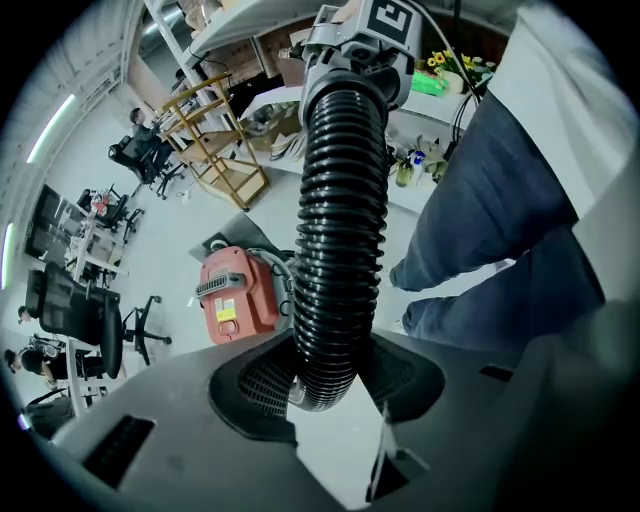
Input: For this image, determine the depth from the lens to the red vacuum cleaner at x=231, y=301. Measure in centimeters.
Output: Estimated at 32 centimetres.
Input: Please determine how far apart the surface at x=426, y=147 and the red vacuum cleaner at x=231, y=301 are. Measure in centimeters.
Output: ~123 centimetres
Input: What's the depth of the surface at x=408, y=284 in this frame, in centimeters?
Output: About 49 centimetres.
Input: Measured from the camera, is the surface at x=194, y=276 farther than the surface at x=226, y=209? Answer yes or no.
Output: no
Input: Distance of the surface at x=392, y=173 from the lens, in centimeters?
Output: Its depth is about 67 centimetres.
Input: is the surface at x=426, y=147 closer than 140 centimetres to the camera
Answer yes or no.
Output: yes
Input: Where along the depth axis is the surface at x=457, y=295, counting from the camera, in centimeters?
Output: 60 centimetres from the camera.
